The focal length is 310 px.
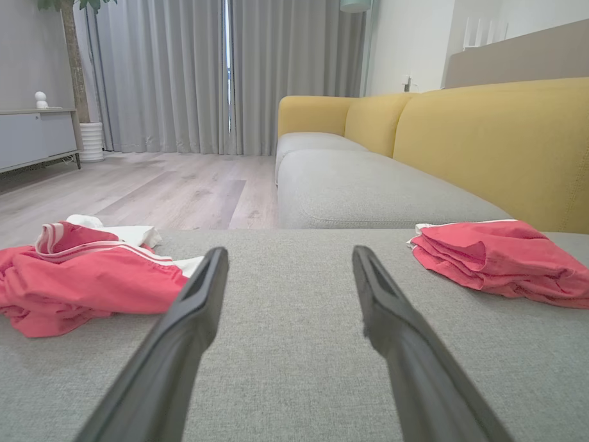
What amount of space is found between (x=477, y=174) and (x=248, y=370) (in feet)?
3.36

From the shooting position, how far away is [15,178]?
88.77 inches

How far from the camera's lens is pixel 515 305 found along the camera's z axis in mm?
320

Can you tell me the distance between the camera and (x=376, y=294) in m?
0.08

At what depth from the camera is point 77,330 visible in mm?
266

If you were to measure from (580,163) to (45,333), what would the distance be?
975 mm

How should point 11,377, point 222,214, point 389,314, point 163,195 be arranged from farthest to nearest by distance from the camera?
1. point 163,195
2. point 222,214
3. point 11,377
4. point 389,314

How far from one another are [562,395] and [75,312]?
39.1cm

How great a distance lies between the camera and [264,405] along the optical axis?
0.694ft

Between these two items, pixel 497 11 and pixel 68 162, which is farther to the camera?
pixel 68 162

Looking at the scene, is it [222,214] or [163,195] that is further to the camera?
[163,195]

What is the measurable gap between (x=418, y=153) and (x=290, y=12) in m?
2.72

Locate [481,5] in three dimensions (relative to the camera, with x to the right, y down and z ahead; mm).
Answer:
(1016, -1171, 1702)

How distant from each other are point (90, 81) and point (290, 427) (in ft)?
13.60

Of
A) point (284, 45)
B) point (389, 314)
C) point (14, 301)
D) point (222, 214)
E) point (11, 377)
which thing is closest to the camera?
point (389, 314)

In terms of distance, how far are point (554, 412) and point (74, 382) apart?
0.35m

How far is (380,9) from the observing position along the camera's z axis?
9.679ft

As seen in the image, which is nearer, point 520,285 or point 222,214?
point 520,285

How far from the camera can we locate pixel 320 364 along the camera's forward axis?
0.799 feet

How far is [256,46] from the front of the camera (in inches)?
133.38

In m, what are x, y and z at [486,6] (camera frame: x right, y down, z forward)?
(1.041, -1.168, 1.702)

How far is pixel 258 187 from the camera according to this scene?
230.7 cm

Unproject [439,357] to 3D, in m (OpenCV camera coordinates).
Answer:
(0.031, 0.029, 0.065)
